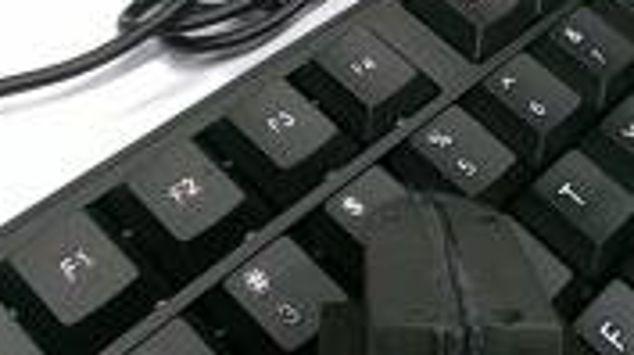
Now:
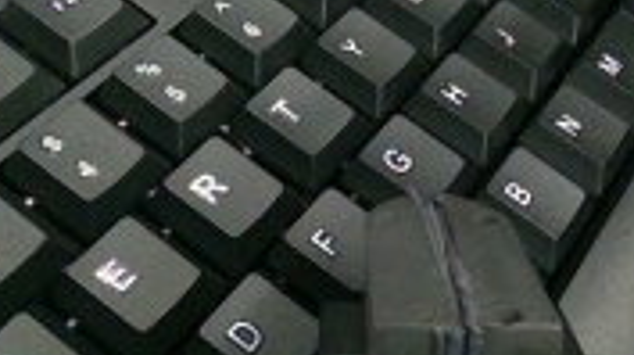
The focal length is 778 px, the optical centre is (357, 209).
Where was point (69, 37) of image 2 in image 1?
[368, 102]
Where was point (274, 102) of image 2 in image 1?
[560, 184]
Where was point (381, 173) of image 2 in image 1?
out of view
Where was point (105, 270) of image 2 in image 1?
hidden
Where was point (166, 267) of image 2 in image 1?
hidden
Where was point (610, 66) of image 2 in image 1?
out of view
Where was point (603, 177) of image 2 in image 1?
out of view
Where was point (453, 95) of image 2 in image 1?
out of view
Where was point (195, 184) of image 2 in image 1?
hidden
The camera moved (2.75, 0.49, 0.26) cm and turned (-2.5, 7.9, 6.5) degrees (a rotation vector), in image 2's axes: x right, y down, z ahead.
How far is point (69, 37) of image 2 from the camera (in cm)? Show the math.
Same point in image 1: (368, 102)
Lens distortion: small
With the camera's turn undone = (368, 102) rotated by (2.5, -7.9, -6.5) degrees = (246, 72)
Parallax in x = 246 − 69 = 177 px
Pixels from centre = 246 − 357 = -111 px
Depth = (focal length × move right − pixels from centre × move ahead) / parallax = (778 × 2.75 − (-111) × 0.26) / 177 = (2139.5 − (-28.86)) / 177 = 2168.36 / 177 = 12.3 cm
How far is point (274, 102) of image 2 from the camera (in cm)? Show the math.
Same point in image 1: (560, 184)
Lens distortion: small
With the camera's turn undone = (560, 184) rotated by (2.5, -7.9, -6.5) degrees = (443, 135)
Parallax in x = 443 − 274 = 169 px
Pixels from centre = 443 − 357 = 86 px
Depth = (focal length × move right − pixels from centre × move ahead) / parallax = (778 × 2.75 − 86 × 0.26) / 169 = (2139.5 − 22.36) / 169 = 2117.14 / 169 = 12.5 cm
